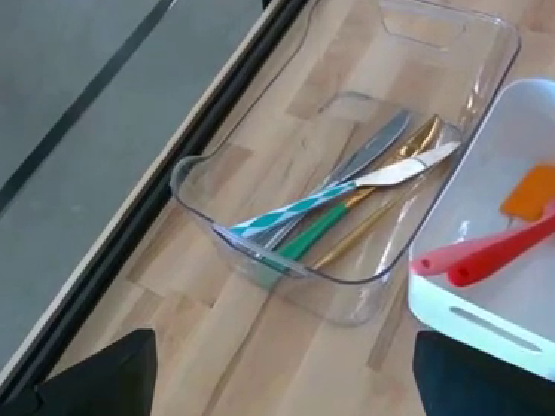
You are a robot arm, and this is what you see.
The lateral correction needed for the red handle seen at column 491, row 259 is to the right.
In this image, the depth of the red handle seen at column 491, row 259 is roughly 30.8 centimetres.
